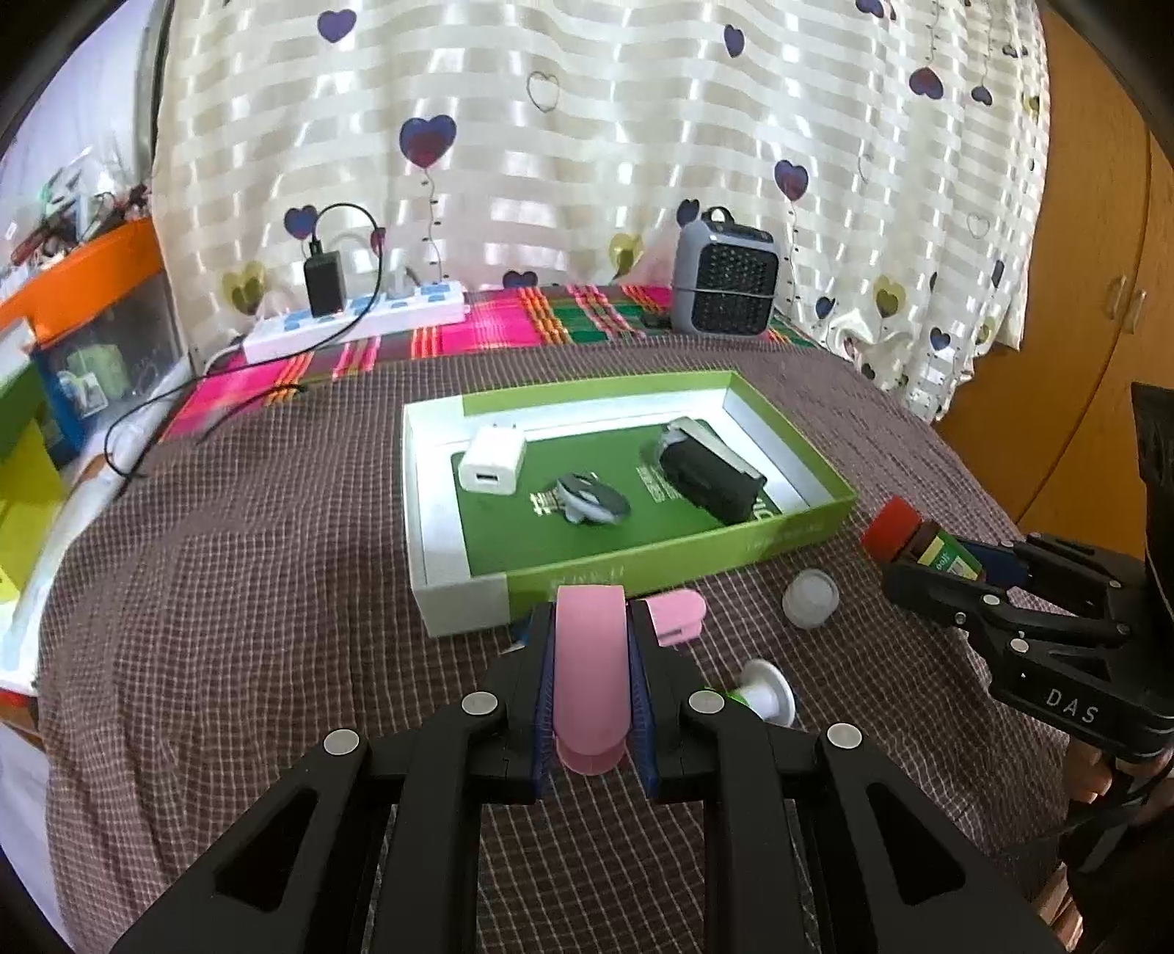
Is the white charger wider than a width of 0.02 metres? (Y/N) Y
Keeping the white cap at <813, 594> where it is, which way must the white charger be moved to reach it, right or left? right
Direction check: does moving the white power strip to the white cap at <813, 594> mean going left or right in the image? right
The white charger stays put while the white power strip is moved to it. Is that move closer to the camera or farther from the camera? closer
Ignoring horizontal offset, is the white power strip down or up from the white cap at <813, 594> in the frame? up
Toward the white power strip, does the white charger need to move up or down in the image? up
